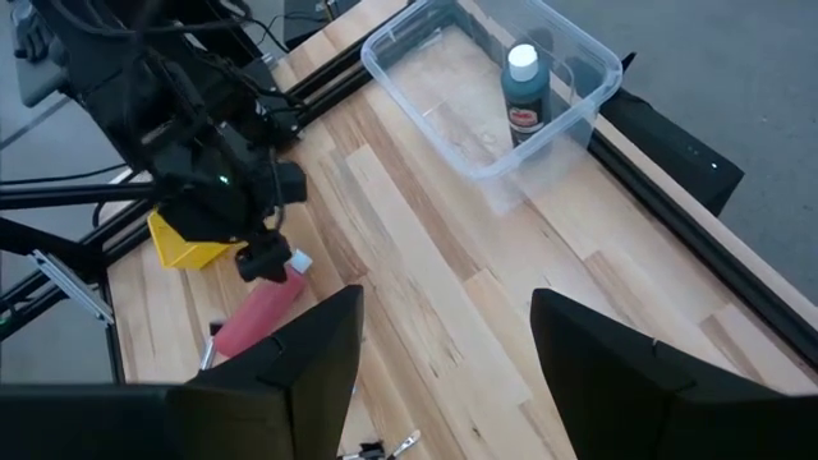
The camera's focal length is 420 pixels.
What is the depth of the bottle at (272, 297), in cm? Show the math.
True span: about 16.3 cm
Opposite edges: (225, 356), (307, 256)
Apparent span = sqrt((307 - 225)^2 + (356 - 256)^2) = 129 px
Depth = focal length * true span / apparent span = 420 * 16.3 / 129 = 53.1 cm
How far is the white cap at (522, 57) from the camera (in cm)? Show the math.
True span: about 3.5 cm
Opposite edges: (520, 44), (526, 81)
Apparent span = sqrt((526 - 520)^2 + (81 - 44)^2) = 37 px
Depth = focal length * true span / apparent span = 420 * 3.5 / 37 = 39.7 cm
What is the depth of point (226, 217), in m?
0.376
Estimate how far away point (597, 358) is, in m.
0.075
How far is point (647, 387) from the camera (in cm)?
6.2
